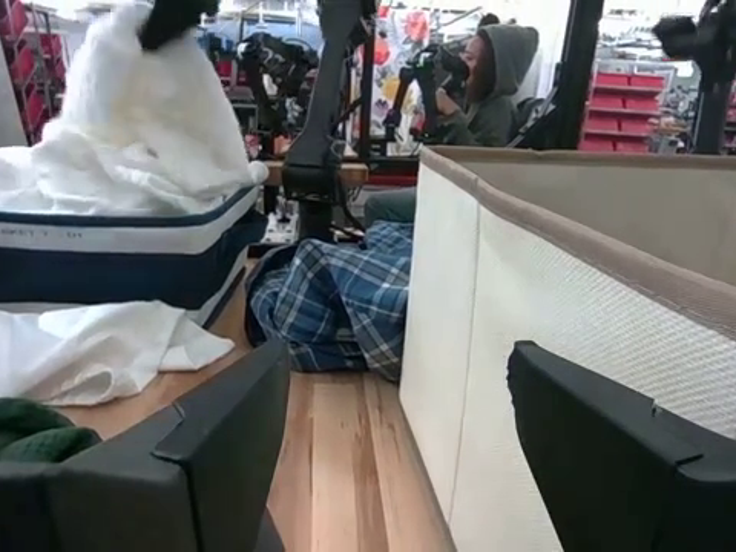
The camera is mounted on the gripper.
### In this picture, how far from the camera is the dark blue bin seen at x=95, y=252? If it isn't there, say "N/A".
46.1 centimetres

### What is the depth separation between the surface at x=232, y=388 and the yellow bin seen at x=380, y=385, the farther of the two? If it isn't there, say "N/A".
N/A

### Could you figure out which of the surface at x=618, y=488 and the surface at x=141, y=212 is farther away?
the surface at x=141, y=212

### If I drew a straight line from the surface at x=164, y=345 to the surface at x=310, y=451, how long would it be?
19.1 centimetres

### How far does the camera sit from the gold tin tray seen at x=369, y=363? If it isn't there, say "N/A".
N/A

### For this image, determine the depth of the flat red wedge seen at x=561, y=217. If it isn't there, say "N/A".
N/A

